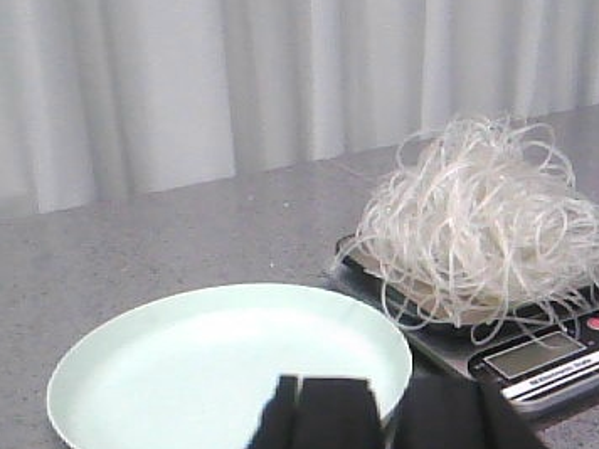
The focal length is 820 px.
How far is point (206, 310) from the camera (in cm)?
51.0
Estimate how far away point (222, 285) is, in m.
0.570
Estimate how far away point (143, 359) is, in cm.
47.2
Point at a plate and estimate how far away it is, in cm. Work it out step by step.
Location: (157, 399)
Endpoints: (71, 448), (376, 310)
Apparent span = √((376 - 71)² + (448 - 310)²) = 335 px
True span ≈ 17.9 cm
Depth = focal length · true span / apparent span = 820 · 17.9 / 335 = 43.8 cm
